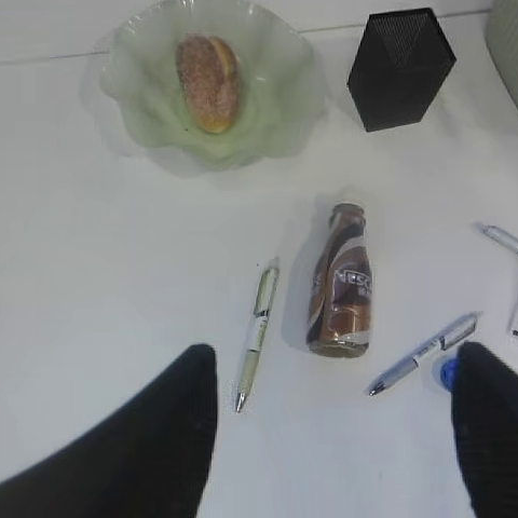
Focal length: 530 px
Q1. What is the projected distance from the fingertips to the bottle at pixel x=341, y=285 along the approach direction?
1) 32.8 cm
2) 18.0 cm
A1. 1) 32.8 cm

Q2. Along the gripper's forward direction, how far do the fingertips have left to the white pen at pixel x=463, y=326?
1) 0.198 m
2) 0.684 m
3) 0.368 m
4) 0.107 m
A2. 3) 0.368 m

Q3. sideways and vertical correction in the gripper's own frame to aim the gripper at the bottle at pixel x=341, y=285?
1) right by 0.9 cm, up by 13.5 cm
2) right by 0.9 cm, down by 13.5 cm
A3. 2) right by 0.9 cm, down by 13.5 cm

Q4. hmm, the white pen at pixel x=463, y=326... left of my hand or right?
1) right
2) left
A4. 1) right

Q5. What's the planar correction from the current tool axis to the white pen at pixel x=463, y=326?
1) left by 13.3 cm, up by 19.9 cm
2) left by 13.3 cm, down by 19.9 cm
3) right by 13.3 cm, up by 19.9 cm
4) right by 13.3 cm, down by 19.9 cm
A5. 4) right by 13.3 cm, down by 19.9 cm

